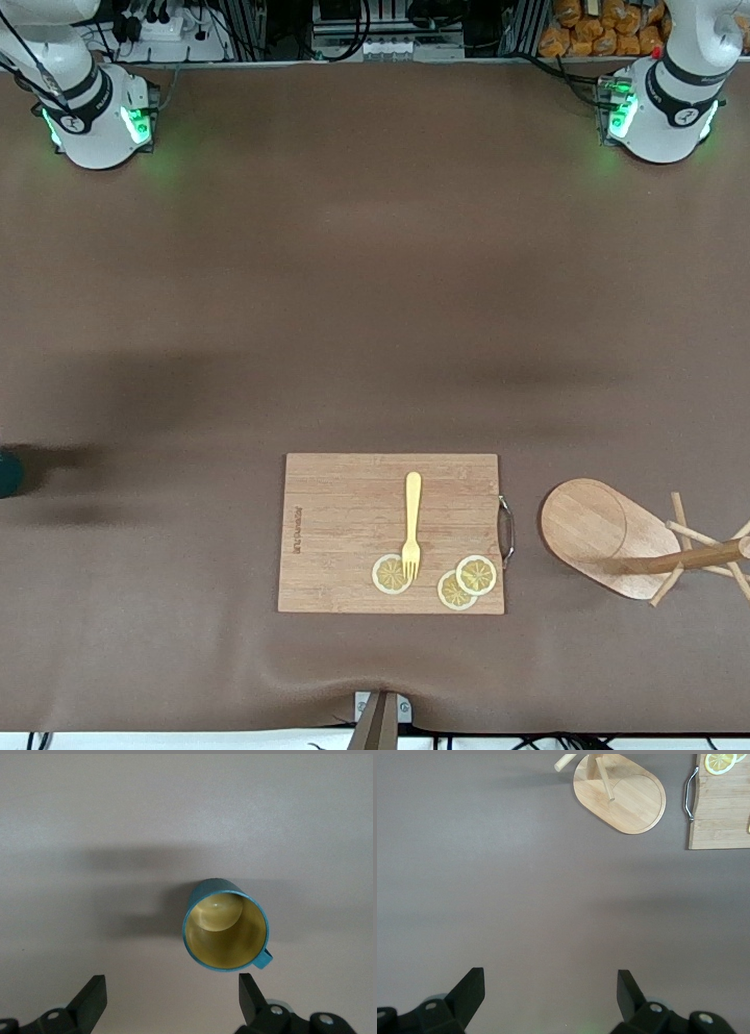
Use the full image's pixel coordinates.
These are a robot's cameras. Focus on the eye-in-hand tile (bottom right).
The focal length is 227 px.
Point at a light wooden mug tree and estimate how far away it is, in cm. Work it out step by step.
Location: (622, 792)
Edges: (579, 764), (660, 818)
Size in the image = sqrt((660 - 579)^2 + (818 - 764)^2) = 97 px
Physical size: about 21.9 cm
Depth = focal length * physical size / size in the image = 227 * 21.9 / 97 = 51.3 cm
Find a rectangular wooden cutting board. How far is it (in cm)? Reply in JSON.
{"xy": [721, 806], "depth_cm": 49.7}
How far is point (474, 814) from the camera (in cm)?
53.2
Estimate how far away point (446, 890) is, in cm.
57.5
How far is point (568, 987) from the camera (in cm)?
62.5
